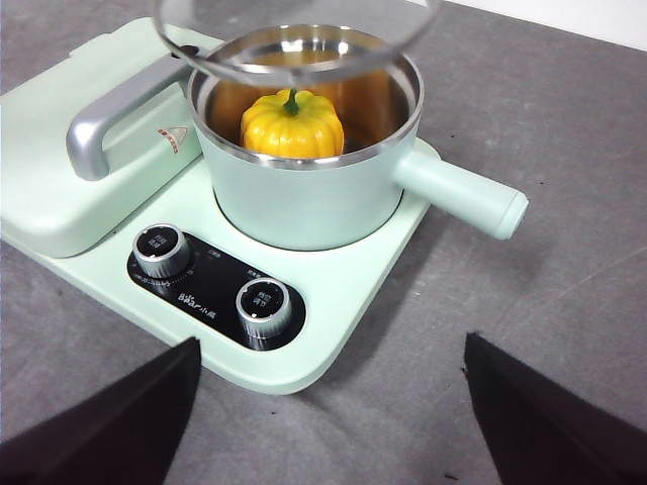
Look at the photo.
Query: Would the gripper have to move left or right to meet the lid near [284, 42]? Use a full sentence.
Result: With the gripper as reference, the lid near [284, 42] sits to the left.
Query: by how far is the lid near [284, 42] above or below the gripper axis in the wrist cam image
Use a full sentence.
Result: Aligning the fingers with the lid near [284, 42], as seen in the wrist camera, takes a vertical move of 87 mm up.
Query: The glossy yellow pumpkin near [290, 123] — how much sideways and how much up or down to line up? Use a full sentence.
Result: To face the glossy yellow pumpkin near [290, 123] head-on, the hand should translate 31 mm to the left and 31 mm up.
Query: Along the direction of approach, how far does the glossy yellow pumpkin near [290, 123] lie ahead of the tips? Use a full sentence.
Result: The forward distance from the fingertips along the tool axis to the glossy yellow pumpkin near [290, 123] is 242 mm.
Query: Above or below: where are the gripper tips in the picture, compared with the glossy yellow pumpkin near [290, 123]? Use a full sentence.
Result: The gripper tips appear below the glossy yellow pumpkin near [290, 123] in the picture.
